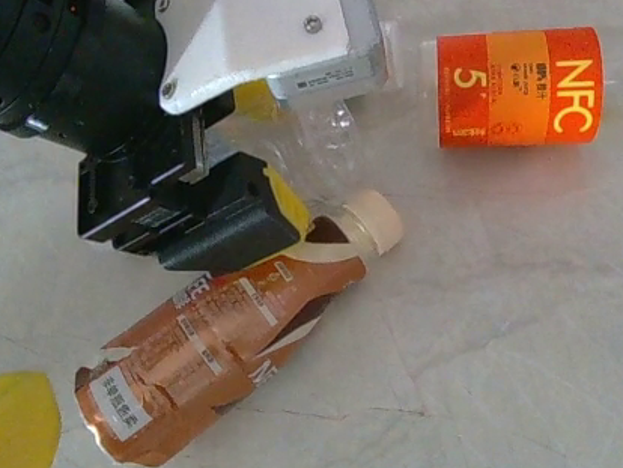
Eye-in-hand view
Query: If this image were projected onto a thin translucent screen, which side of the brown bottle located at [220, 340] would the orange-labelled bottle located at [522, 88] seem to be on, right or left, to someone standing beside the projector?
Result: Right.
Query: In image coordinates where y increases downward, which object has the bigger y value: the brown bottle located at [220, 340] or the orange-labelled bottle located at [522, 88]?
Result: The brown bottle.
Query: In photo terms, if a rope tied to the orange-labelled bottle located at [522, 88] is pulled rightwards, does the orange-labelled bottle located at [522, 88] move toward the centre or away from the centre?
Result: Away from the centre.
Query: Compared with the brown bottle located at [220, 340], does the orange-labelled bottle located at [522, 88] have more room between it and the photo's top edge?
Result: No.
